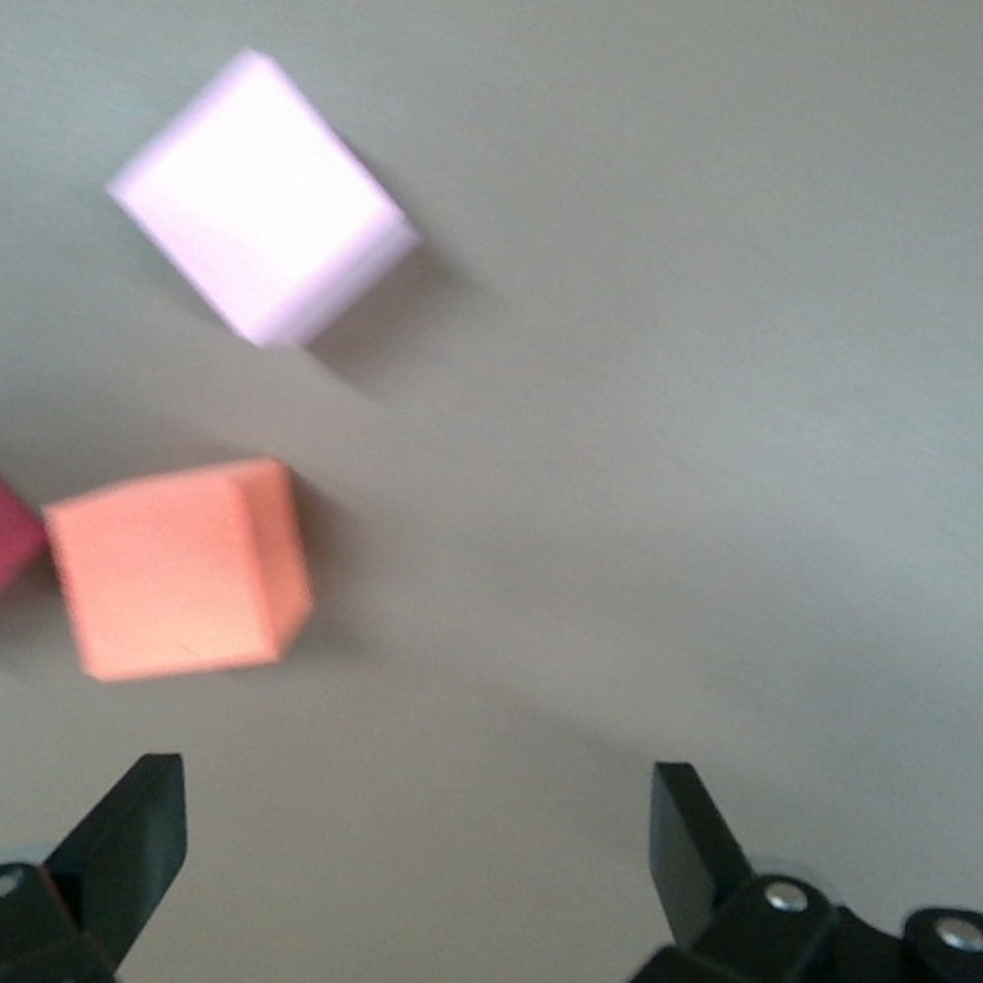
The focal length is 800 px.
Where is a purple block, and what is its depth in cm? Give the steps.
Position in the image: (250, 195)
Edge pixels: (188, 277), (339, 139)
Size in the image = sqrt((339 - 188)^2 + (277 - 139)^2) = 205 px
Real size: about 6.1 cm
Depth = focal length * real size / size in the image = 800 * 6.1 / 205 = 23.8 cm
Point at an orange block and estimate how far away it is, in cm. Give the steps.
Position in the image: (183, 572)
Edge pixels: (66, 596), (302, 552)
Size in the image = sqrt((302 - 66)^2 + (596 - 552)^2) = 240 px
Real size: about 8.3 cm
Depth = focal length * real size / size in the image = 800 * 8.3 / 240 = 27.7 cm
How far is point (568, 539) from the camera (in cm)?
31.0
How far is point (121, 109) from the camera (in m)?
0.287
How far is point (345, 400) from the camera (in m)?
0.303
